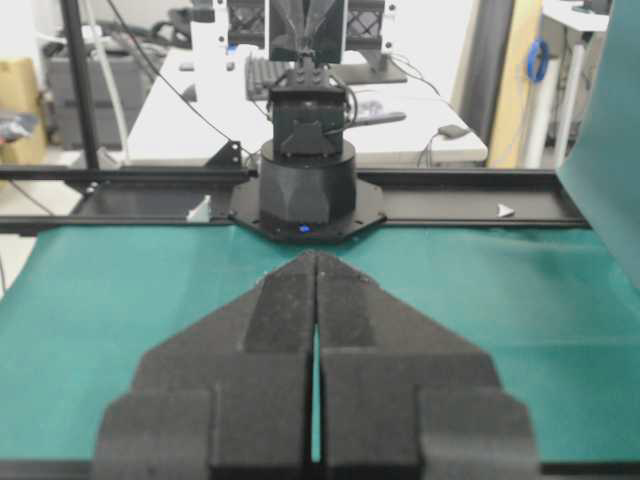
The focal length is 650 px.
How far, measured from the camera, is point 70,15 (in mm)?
892

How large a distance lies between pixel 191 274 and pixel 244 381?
0.650m

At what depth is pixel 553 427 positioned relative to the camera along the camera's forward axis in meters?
0.527

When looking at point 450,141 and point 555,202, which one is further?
point 450,141

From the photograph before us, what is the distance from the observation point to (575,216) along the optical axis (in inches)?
34.66

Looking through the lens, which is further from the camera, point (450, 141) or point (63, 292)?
point (450, 141)

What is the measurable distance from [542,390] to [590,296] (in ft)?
0.605

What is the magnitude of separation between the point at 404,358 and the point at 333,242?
0.687 meters

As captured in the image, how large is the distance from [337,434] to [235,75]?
54.11 inches

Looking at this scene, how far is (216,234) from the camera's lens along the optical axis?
80.7 cm

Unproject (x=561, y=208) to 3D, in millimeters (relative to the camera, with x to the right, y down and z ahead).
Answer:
(341, -57, 904)

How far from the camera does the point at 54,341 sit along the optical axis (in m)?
0.613

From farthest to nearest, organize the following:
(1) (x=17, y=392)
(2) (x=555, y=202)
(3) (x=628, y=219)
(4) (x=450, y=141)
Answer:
(4) (x=450, y=141) > (2) (x=555, y=202) > (3) (x=628, y=219) > (1) (x=17, y=392)

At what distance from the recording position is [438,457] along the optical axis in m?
0.079

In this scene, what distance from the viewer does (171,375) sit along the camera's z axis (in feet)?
0.287

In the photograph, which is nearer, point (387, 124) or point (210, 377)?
point (210, 377)

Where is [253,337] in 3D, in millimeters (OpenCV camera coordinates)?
(-10, 14, 101)

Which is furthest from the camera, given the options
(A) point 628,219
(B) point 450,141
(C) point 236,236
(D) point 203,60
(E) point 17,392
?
(D) point 203,60

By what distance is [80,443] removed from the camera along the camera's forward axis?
0.501 m

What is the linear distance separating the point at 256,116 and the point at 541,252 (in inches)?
26.25

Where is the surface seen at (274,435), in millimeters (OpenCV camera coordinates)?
(-5, 23, 80)

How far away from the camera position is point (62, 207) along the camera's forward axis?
0.918m

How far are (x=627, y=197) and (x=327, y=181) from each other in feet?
1.059
